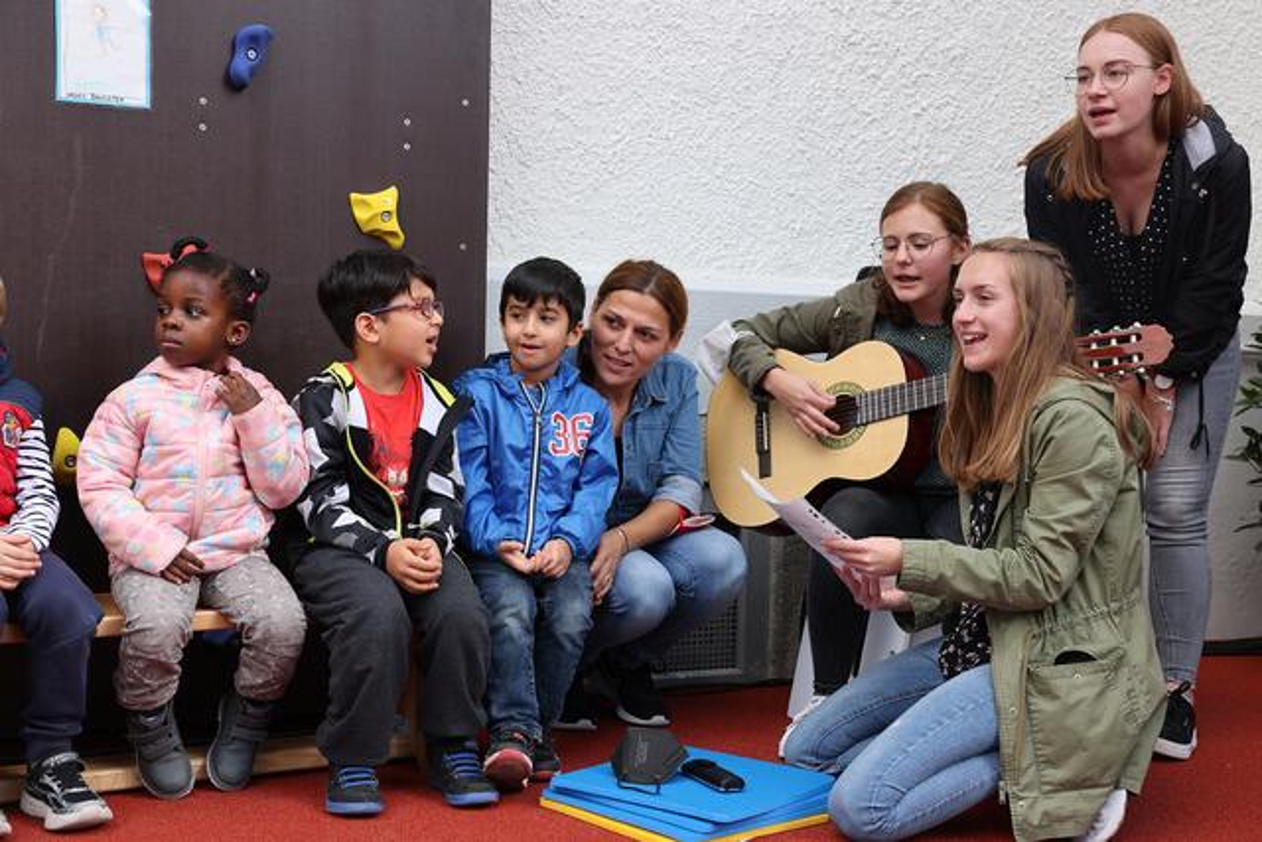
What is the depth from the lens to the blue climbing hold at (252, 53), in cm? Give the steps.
Edges: (259, 23), (233, 91)
Physical size parallel to the image plane ≈ 13.5 cm
Apparent size = √((259 − 233)² + (91 − 23)²) = 73 px
Focal length ≈ 1610 px
Distance from the camera = focal length × physical size ÷ apparent size = 1610 × 13.5 ÷ 73 = 297.7 cm
